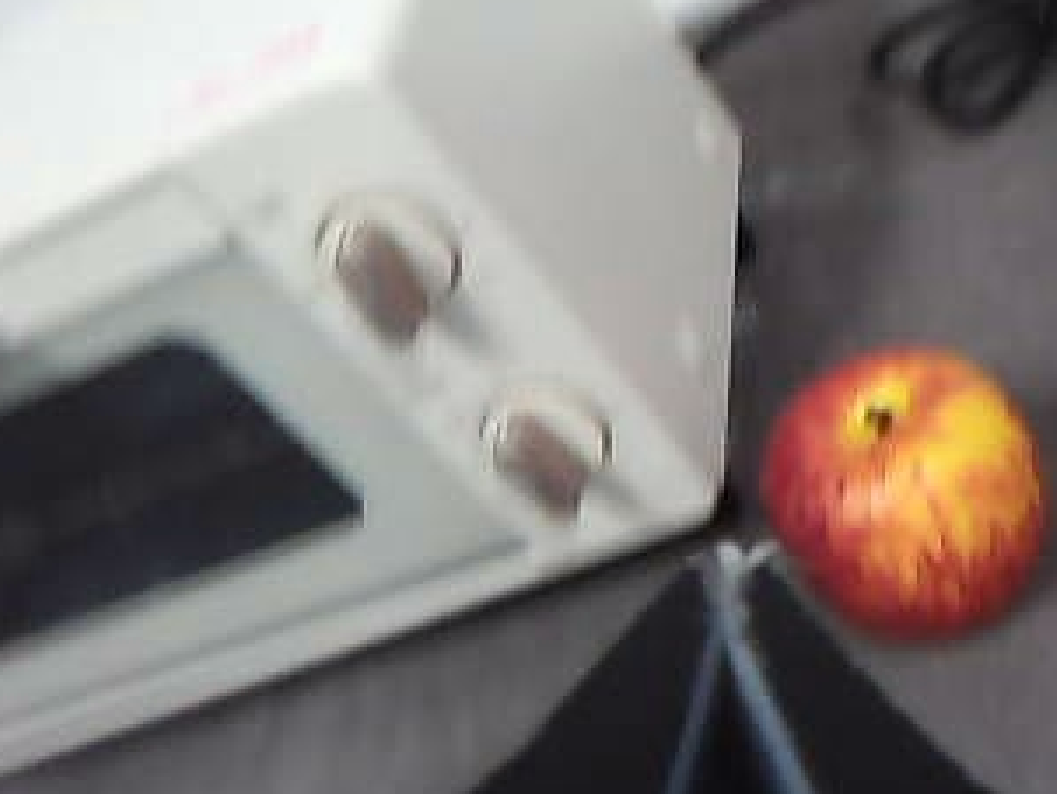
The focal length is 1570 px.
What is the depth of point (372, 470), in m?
0.462
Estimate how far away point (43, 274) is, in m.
0.418
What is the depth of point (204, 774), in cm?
54.6
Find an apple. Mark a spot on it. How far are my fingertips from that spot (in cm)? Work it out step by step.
Where the fingertips would meet: at (730, 603), depth ≈ 13.4 cm
Apple: at (901, 459), depth ≈ 40.2 cm
Forward = object depth - fingertip depth = 40.2 - 13.4 = 26.8 cm
Right of the fingertips ≈ 4.3 cm
Down from the fingertips ≈ 1.5 cm
Total distance = √(forward² + right² + down²) = √(26.8² + 4.3² + 1.5²) = 27.2 cm
